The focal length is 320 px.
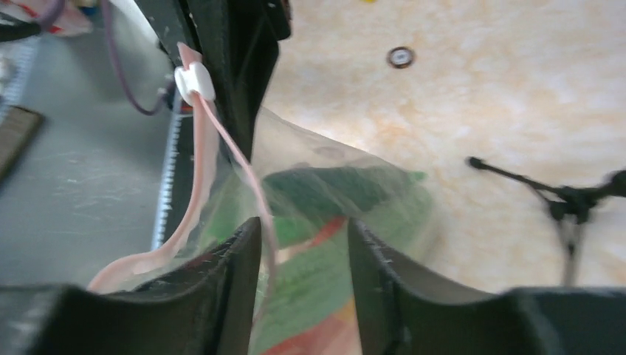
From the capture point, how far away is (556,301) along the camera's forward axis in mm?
34

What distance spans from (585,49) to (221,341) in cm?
58.5

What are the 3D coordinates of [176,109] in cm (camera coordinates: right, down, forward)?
(-23.0, -11.7, 53.3)

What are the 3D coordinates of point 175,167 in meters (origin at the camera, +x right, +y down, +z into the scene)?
(-0.214, -0.019, 0.494)

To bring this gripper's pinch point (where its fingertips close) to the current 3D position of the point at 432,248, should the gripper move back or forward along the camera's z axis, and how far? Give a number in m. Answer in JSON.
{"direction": "forward", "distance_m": 0.246}

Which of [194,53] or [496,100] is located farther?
[496,100]

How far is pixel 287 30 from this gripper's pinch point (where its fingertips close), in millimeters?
111

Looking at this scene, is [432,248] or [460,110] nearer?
[432,248]

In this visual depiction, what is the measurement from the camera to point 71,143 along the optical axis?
1.805ft

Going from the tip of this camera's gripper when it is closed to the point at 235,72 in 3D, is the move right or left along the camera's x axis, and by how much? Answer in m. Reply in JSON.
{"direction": "left", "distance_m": 0.032}

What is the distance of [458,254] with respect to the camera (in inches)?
15.22

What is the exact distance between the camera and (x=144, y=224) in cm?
47.4

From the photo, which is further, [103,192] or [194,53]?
[103,192]

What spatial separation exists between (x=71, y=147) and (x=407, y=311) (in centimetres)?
65.2

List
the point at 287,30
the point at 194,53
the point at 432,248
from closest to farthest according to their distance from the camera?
the point at 194,53, the point at 287,30, the point at 432,248

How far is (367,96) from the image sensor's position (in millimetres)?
481

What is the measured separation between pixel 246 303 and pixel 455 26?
0.527 meters

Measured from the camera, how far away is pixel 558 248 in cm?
36.9

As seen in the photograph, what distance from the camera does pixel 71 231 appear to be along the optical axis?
0.492 meters

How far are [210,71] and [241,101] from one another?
0.021 m

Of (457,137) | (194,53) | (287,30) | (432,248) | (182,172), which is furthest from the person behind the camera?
(182,172)

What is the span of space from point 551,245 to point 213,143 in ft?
1.340

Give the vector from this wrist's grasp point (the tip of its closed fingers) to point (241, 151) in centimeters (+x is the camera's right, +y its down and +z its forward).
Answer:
(-3.0, -3.4, 0.4)

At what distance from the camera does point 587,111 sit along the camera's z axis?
1.358ft

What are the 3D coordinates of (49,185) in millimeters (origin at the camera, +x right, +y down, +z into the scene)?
(-442, 9, 528)

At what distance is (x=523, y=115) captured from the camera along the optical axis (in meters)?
0.428

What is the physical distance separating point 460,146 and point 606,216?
0.180 m
